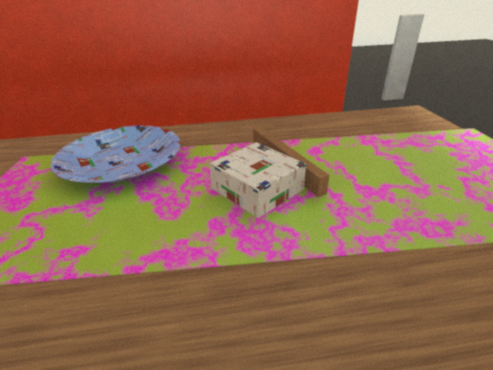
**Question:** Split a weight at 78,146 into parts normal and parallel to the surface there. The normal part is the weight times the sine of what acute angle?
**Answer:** about 58°

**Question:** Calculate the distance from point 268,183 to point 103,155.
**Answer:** about 24 centimeters

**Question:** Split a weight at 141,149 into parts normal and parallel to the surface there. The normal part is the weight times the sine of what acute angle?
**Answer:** about 90°

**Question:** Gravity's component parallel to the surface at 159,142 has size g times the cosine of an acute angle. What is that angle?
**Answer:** about 58°

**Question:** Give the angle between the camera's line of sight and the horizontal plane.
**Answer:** about 33°

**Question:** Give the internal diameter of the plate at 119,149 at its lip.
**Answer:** about 14 centimeters

